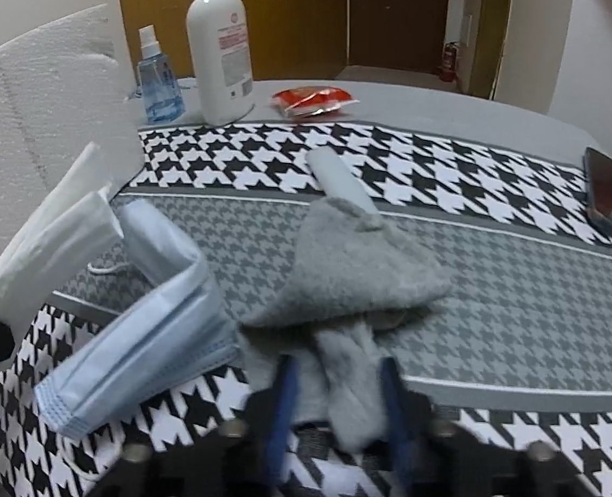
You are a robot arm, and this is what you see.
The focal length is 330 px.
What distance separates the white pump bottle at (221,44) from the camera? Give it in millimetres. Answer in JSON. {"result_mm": 267}
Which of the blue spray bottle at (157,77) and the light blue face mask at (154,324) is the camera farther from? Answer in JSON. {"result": "blue spray bottle"}
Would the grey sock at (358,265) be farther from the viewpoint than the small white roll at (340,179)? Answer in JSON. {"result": false}
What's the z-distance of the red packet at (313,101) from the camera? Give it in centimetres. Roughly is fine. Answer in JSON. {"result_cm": 30}
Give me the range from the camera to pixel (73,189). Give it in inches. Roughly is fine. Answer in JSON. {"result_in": 4}
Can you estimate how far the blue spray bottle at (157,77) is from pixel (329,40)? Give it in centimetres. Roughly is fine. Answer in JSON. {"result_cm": 283}
